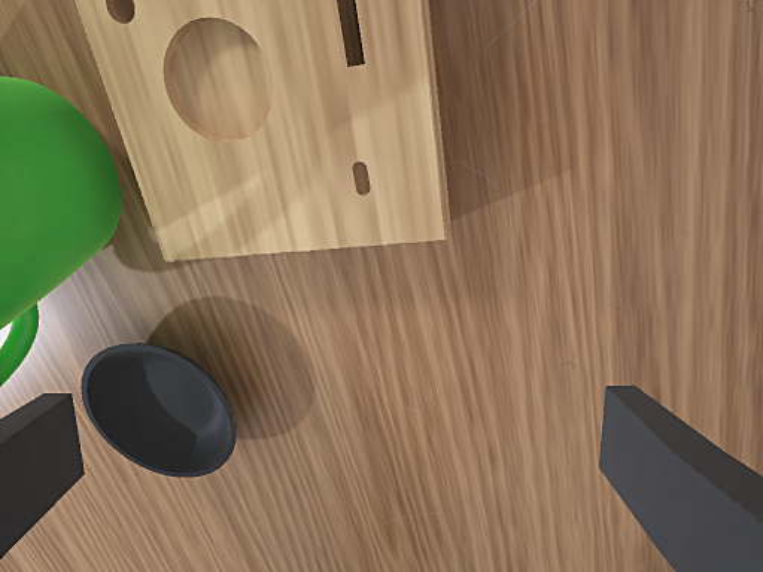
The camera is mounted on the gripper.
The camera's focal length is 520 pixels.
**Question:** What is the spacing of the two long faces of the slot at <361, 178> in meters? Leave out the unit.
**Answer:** 0.005

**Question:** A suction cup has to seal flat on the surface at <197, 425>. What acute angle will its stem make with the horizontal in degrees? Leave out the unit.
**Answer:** 86

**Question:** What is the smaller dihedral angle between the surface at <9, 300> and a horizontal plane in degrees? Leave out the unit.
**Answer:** 86

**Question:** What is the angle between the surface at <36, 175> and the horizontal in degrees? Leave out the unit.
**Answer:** 84

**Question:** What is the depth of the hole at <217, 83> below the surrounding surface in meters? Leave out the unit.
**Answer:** 0.007

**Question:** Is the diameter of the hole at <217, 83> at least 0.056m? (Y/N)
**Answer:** N.

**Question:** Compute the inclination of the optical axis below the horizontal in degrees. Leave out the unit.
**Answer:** 62

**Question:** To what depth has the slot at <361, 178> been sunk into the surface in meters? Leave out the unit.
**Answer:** 0.004

